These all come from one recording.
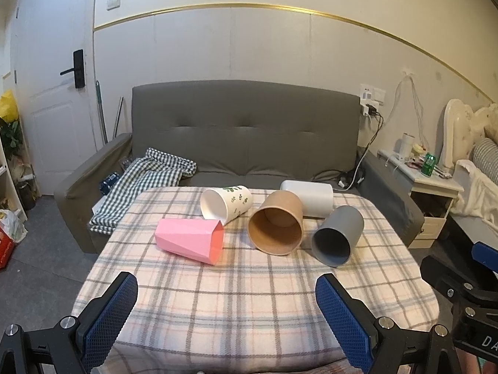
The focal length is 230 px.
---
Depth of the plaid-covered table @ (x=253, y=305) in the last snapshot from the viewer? It's about 279 millimeters away.
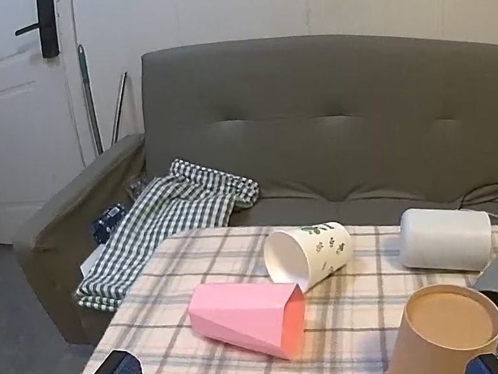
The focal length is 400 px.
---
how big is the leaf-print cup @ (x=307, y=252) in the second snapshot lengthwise About 98 millimeters.
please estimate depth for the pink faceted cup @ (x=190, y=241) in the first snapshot The camera is 318 millimeters from the pink faceted cup @ (x=190, y=241) in the first snapshot.
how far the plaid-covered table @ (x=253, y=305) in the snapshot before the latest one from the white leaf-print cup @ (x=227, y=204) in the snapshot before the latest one Estimated: 175 millimeters.
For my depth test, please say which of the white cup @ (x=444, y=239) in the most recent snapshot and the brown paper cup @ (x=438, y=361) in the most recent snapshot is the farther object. My answer is the white cup.
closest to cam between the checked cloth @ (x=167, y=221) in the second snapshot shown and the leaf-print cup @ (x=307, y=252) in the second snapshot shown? It looks like the leaf-print cup is nearer.
